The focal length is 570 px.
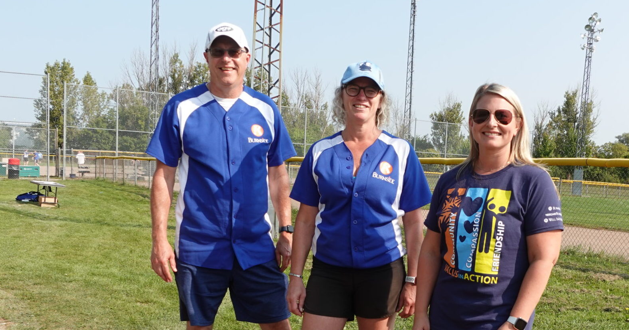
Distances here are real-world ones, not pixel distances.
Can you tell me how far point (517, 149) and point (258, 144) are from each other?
1.39 metres

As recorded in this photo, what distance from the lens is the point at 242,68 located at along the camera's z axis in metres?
3.04

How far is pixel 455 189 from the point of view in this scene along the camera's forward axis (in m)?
2.23

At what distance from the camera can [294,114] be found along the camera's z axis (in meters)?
26.8

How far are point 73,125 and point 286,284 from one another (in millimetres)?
24677

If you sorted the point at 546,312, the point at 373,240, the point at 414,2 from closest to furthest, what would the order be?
the point at 373,240, the point at 546,312, the point at 414,2

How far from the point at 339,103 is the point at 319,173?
15.5 inches

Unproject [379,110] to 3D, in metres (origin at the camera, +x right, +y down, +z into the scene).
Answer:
(0.32, -0.27, 2.81)

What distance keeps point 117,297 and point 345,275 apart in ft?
13.2

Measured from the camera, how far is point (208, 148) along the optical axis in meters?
2.93

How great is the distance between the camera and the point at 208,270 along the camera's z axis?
2.95 m

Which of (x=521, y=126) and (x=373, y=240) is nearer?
(x=521, y=126)

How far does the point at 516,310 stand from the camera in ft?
6.48

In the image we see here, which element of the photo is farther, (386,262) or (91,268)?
(91,268)

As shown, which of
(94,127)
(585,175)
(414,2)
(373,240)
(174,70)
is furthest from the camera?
(174,70)

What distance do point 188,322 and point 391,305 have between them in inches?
42.6

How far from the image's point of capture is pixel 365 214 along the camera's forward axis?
8.53 ft

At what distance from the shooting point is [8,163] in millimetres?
25603

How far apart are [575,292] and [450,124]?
24.1 meters

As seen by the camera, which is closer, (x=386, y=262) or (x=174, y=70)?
(x=386, y=262)

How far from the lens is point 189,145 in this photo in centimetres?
291

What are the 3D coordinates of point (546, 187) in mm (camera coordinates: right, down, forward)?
(835, 82, 2009)

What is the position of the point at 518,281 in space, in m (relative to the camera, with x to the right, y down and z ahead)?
(0.74, 0.42, 2.03)
